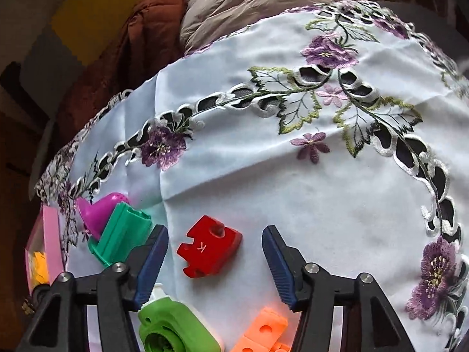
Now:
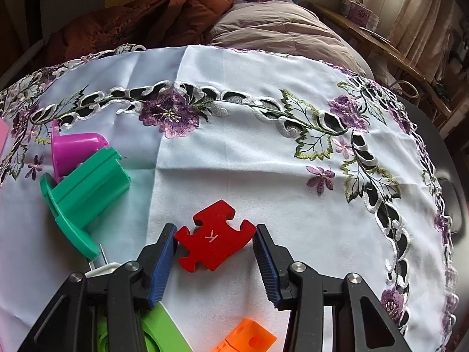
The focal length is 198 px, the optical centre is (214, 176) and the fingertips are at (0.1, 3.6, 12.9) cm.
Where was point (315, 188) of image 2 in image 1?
[308, 159]
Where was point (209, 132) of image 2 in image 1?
[196, 148]
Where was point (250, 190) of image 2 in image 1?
[244, 189]
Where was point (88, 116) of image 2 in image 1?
[107, 176]
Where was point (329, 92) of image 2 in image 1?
[300, 42]
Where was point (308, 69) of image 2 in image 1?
[271, 30]
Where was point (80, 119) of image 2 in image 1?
[103, 182]
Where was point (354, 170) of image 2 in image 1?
[351, 117]
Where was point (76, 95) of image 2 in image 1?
[92, 163]
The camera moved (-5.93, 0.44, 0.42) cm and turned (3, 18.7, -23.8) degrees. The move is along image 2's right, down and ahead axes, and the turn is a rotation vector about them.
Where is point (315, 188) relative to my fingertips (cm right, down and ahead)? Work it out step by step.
Match in image 1: (308, 159)
Lens distortion: large, but it mostly cancels out here
With the camera's turn undone = (308, 159) rotated by (-3, -18.7, 23.8) degrees = (236, 194)
Shift in x = 236 − 315 = -79 px
Pixels from centre = 236 − 214 = 22 px
Depth = (focal length × move right − pixels from centre × move ahead) ÷ shift = (198 × (-5.93) − 22 × 0.42) ÷ (-79) = (-1174.14 − 9.24) ÷ (-79) = -1183.38 ÷ (-79) = 15.0 cm
Right of the camera ≈ 8.5 cm
Down from the camera ≈ 1.0 cm
From the fingertips = (right, down, depth) − fingertips = (8.5, 1.0, 15.0) − (0.1, 3.6, 12.9) = (8.4, -2.6, 2.1) cm
Would the fingertips close on that exact spot? no
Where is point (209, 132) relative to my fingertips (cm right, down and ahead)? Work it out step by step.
Match in image 1: (196, 148)
Lens distortion: small
With the camera's turn undone = (196, 148) rotated by (-3, -18.7, 23.8) degrees = (141, 137)
Shift in x = 141 − 209 = -68 px
Pixels from centre = 141 − 214 = -73 px
Depth = (focal length × move right − pixels from centre × move ahead) ÷ shift = (198 × (-5.93) − (-73) × 0.42) ÷ (-68) = (-1174.14 − (-30.66)) ÷ (-68) = -1143.48 ÷ (-68) = 16.8 cm
Right of the camera ≈ -0.4 cm
Down from the camera ≈ -3.9 cm
From the fingertips = (right, down, depth) − fingertips = (-0.4, -3.9, 16.8) − (0.1, 3.6, 12.9) = (-0.5, -7.5, 3.9) cm
Would the fingertips close on that exact spot? no
